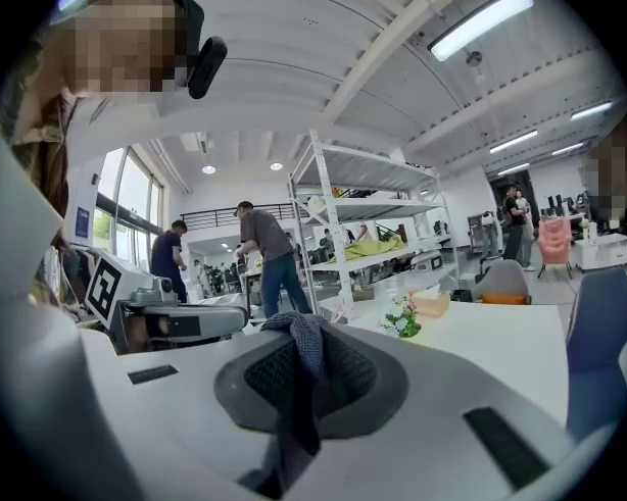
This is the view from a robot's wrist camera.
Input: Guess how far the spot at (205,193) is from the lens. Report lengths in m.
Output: Looks like 5.912 metres.
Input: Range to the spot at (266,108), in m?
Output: Depth: 1.332 metres.
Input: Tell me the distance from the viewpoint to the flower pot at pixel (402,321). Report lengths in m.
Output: About 0.372 metres.
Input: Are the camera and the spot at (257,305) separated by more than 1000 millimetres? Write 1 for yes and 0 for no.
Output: 1
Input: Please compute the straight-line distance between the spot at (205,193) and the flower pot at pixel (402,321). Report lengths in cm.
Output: Roughly 803.2 centimetres.
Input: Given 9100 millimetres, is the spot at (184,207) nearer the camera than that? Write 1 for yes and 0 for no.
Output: 1
